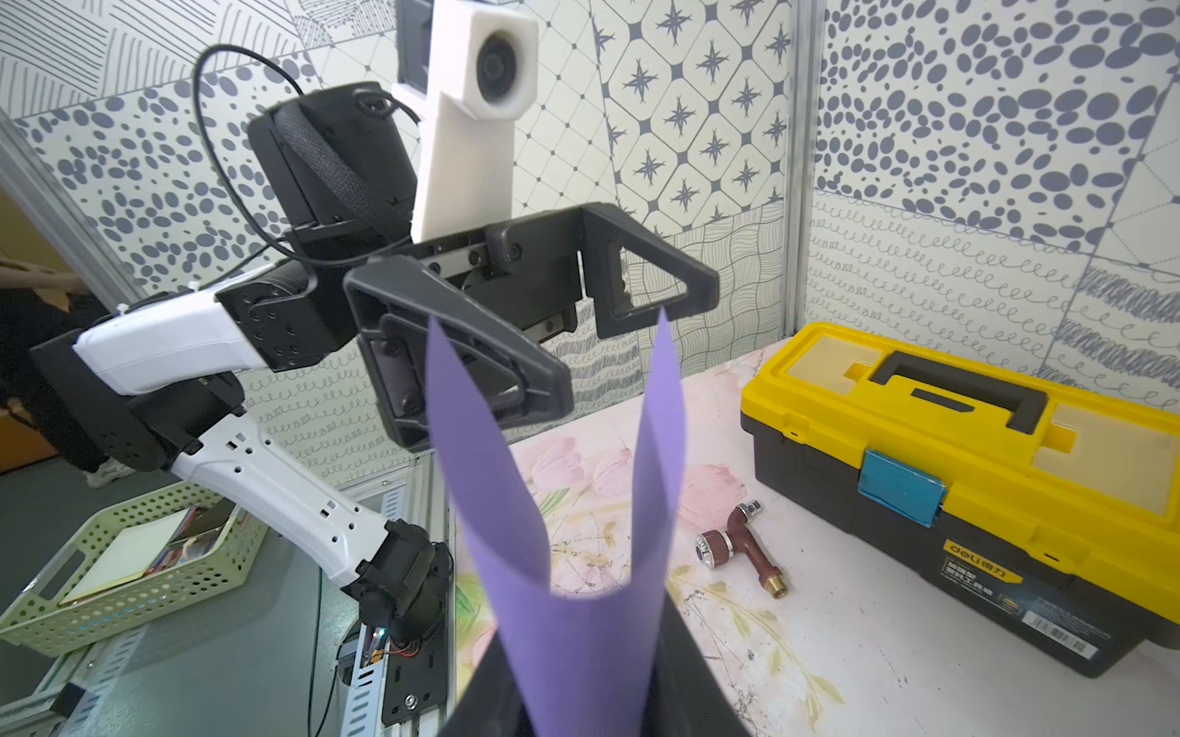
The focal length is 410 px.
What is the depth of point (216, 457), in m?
0.38
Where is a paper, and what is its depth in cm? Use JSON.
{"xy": [574, 607], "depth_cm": 4.7}
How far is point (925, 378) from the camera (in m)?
0.45
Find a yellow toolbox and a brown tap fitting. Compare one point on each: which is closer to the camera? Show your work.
Yellow toolbox: at (958, 460), depth ≈ 36.3 cm
Brown tap fitting: at (740, 548), depth ≈ 51.2 cm
Comparison: 36.3 < 51.2
Closer: yellow toolbox
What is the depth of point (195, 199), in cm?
53.3
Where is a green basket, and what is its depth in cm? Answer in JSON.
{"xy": [127, 574], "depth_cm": 64.9}
